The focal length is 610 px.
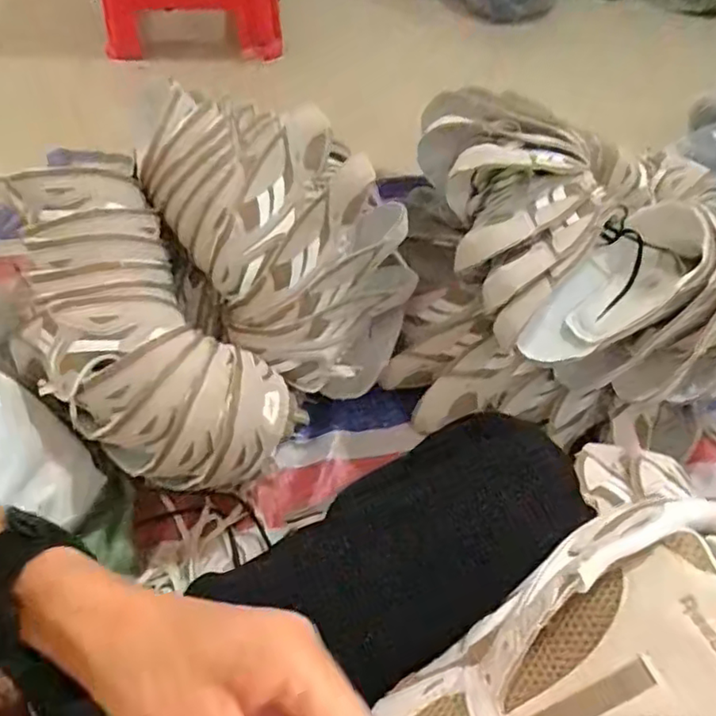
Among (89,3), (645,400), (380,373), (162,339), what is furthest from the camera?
(89,3)

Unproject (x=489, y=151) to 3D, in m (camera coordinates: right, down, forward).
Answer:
(0.146, -0.230, 0.672)

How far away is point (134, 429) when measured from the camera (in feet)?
2.038

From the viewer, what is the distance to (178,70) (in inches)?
59.13

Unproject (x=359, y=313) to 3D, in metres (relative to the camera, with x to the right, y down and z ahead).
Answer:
(0.002, -0.054, 0.733)

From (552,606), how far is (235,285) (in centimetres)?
53.8

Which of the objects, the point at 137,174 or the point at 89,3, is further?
the point at 89,3

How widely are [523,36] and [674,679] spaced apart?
176.3cm

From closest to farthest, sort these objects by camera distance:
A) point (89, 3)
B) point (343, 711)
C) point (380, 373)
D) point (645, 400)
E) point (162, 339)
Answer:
point (343, 711) < point (162, 339) < point (645, 400) < point (380, 373) < point (89, 3)

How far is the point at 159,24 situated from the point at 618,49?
1.215 m

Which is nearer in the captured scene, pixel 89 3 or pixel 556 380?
pixel 556 380

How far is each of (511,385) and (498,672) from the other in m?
0.508

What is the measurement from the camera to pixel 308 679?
204 millimetres

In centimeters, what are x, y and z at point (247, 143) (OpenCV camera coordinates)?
(-13.6, -26.4, 74.1)

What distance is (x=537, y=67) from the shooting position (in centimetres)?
171.2

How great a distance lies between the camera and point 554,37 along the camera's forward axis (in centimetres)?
167.1

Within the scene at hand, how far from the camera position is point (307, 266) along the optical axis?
0.681 m

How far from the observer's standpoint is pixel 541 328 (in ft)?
2.350

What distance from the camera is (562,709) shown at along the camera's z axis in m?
0.260

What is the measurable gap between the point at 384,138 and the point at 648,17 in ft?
2.518

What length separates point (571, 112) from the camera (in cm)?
179.4

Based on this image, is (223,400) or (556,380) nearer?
(223,400)

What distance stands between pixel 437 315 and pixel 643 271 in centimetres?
25.3
